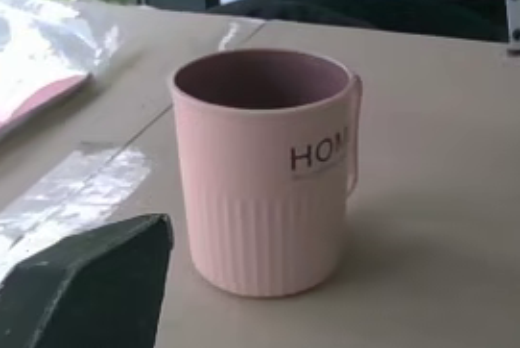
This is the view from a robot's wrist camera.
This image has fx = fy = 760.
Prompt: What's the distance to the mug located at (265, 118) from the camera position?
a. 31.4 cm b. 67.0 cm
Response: a.

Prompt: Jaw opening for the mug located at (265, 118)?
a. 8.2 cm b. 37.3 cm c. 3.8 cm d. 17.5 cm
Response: a.

